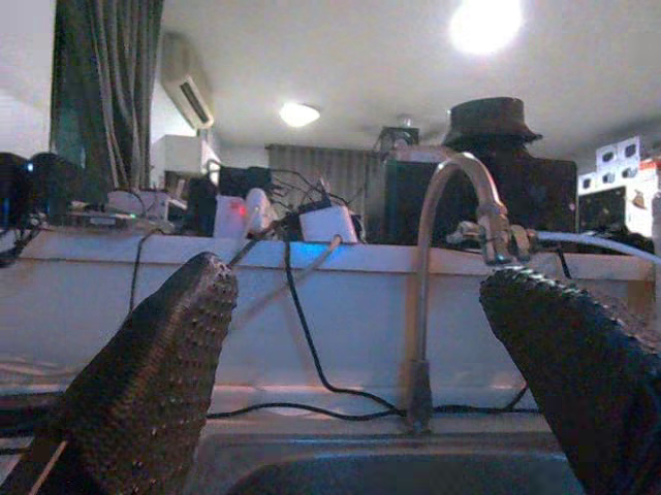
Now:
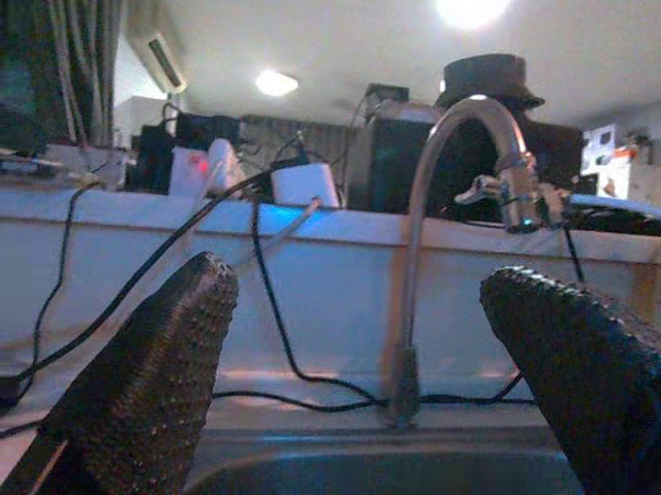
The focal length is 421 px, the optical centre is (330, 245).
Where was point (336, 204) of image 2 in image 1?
[354, 240]
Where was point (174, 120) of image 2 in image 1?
[216, 172]
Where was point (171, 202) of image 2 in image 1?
[218, 243]
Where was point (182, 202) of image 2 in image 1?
[226, 242]
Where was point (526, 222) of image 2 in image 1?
[500, 258]
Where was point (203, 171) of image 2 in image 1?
[243, 215]
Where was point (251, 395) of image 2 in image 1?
[288, 406]
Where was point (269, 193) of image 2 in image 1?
[298, 232]
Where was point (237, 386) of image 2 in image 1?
[275, 398]
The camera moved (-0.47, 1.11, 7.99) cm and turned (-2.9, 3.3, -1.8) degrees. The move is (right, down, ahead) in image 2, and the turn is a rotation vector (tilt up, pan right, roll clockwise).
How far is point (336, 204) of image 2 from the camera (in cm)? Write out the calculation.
Same point in image 1: (354, 240)
Lens distortion: small
Corrected for the turn = (354, 240) rotated by (2.9, -3.3, 1.8) degrees = (330, 219)
Parallax in y = 219 - 204 = 15 px
Pixels from centre = 219 - 245 = -26 px
Depth = (focal length * move down - pixels from centre * move ahead) / parallax = (421 * 1.11 - (-26) * 7.99) / 15 = (467.31 - (-207.74)) / 15 = 675.05 / 15 = 45.0 cm
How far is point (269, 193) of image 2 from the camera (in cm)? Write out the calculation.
Same point in image 1: (298, 232)
Lens distortion: small
Corrected for the turn = (298, 232) rotated by (2.9, -3.3, 1.8) degrees = (274, 209)
Parallax in y = 209 - 193 = 16 px
Pixels from centre = 209 - 245 = -36 px
Depth = (focal length * move down - pixels from centre * move ahead) / parallax = (421 * 1.11 - (-36) * 7.99) / 16 = (467.31 - (-287.64)) / 16 = 754.95 / 16 = 47.2 cm
